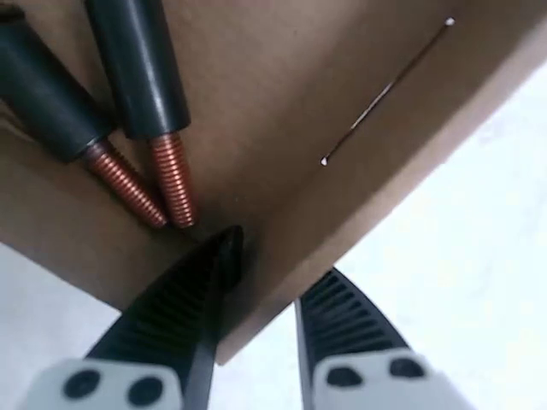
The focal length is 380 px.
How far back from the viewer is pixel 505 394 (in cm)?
16.6

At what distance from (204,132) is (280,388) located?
0.11 meters

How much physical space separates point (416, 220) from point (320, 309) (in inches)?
2.33

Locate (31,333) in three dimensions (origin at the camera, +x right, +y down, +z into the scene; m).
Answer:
(-0.099, 0.051, 0.151)

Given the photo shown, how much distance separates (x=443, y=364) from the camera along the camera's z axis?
16.1cm

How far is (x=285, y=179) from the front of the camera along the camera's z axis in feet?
0.45

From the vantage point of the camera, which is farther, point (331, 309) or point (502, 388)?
point (502, 388)

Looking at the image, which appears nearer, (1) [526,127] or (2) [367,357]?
(2) [367,357]

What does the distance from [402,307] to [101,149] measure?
122 mm

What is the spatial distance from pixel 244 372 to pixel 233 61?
4.82 inches

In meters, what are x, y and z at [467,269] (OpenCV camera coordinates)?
(0.070, 0.024, 0.146)

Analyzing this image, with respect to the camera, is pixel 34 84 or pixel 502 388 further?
pixel 502 388

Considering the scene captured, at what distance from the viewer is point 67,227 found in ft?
0.36

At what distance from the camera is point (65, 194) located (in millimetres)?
120

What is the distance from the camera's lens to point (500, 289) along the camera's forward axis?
149 mm

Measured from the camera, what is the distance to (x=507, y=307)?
0.15 m

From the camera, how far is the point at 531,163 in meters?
0.14

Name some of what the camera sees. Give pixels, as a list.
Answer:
- box wall (341, 205)
